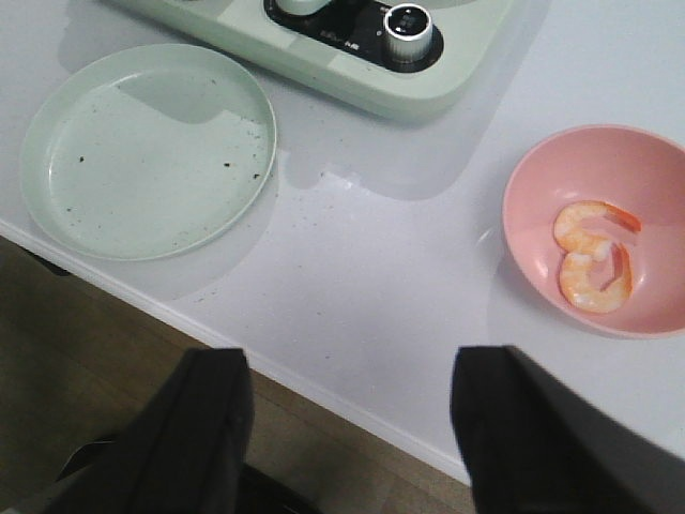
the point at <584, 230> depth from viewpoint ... 35.5 cm.
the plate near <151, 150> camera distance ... 39.9 cm.
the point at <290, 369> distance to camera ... 33.6 cm.
